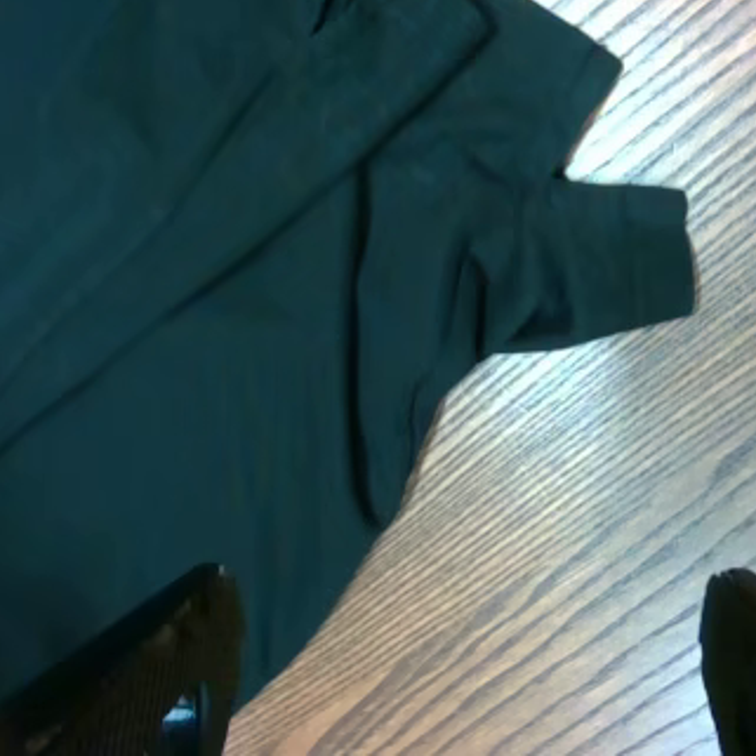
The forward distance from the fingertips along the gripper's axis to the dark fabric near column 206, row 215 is 204mm.
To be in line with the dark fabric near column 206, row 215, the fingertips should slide 100mm to the left.
